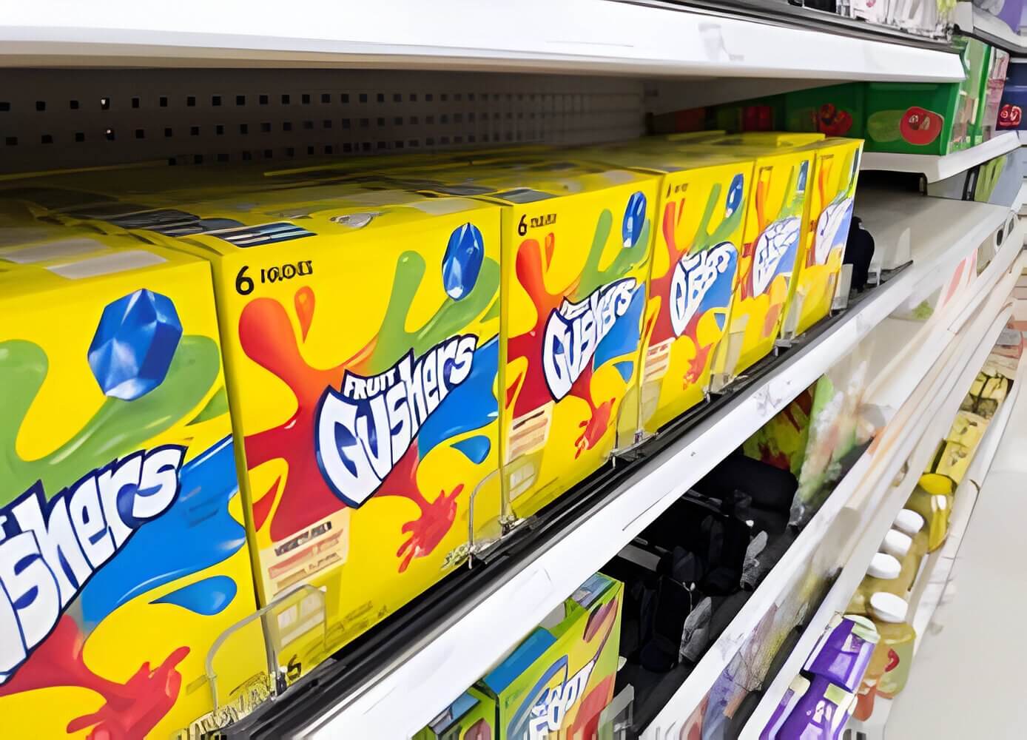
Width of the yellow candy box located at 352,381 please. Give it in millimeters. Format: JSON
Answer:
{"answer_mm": 119}
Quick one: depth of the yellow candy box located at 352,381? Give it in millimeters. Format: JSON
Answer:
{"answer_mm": 467}
